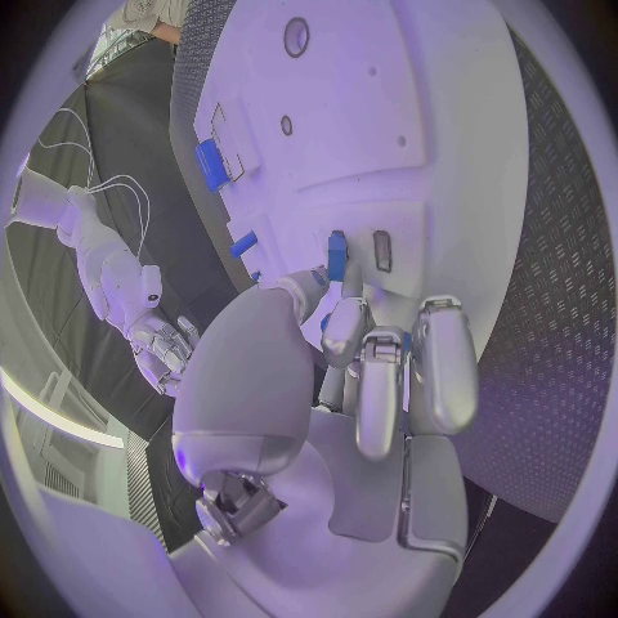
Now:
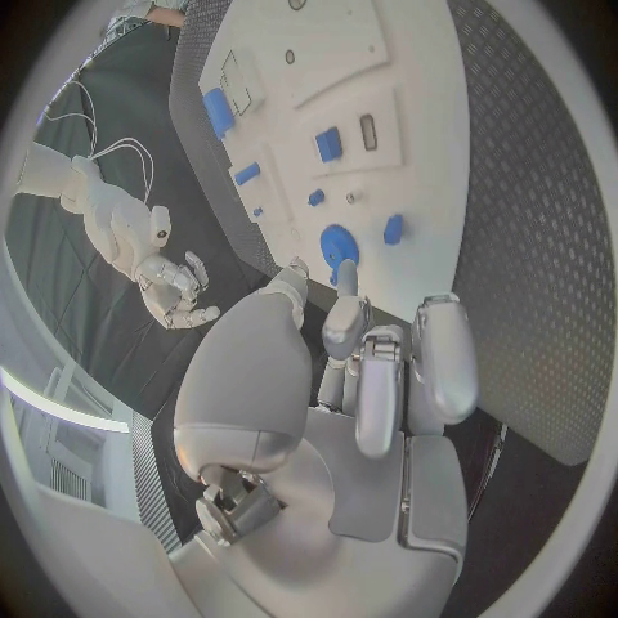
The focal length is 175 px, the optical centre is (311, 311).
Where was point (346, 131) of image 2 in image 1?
[356, 241]
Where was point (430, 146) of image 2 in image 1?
[454, 282]
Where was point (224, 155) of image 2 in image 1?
[222, 206]
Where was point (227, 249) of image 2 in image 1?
[227, 278]
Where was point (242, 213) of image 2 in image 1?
[242, 262]
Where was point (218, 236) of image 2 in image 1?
[219, 265]
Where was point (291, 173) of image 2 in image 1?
[291, 253]
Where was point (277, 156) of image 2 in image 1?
[276, 231]
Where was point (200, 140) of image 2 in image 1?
[199, 181]
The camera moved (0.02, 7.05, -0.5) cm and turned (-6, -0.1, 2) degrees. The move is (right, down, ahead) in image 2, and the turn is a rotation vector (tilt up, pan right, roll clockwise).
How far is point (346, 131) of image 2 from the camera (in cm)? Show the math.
In image 1: (356, 241)
Lens distortion: too large to triangulate
Depth ≈ 11.9 cm
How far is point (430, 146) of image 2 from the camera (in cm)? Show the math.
In image 1: (454, 282)
Lens distortion: too large to triangulate
Depth ≈ 8.8 cm
